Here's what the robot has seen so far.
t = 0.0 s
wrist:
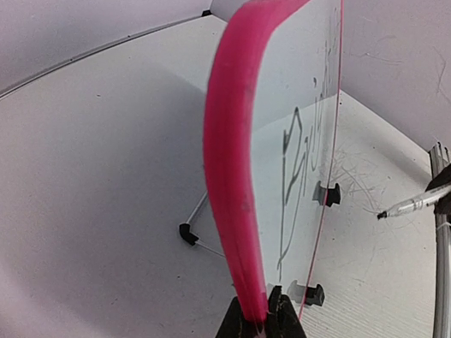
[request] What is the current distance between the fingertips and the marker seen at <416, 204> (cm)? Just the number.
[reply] 12.3
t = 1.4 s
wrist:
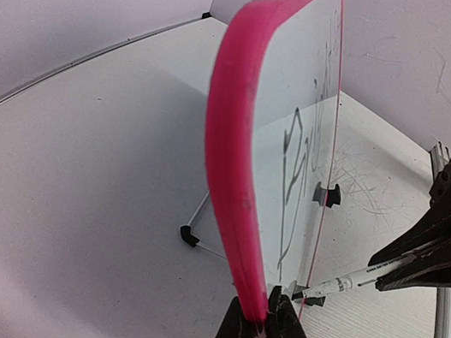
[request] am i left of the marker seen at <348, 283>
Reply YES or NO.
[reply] YES
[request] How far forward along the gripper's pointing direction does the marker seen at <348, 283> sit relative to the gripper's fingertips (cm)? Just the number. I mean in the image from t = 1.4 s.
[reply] 4.3
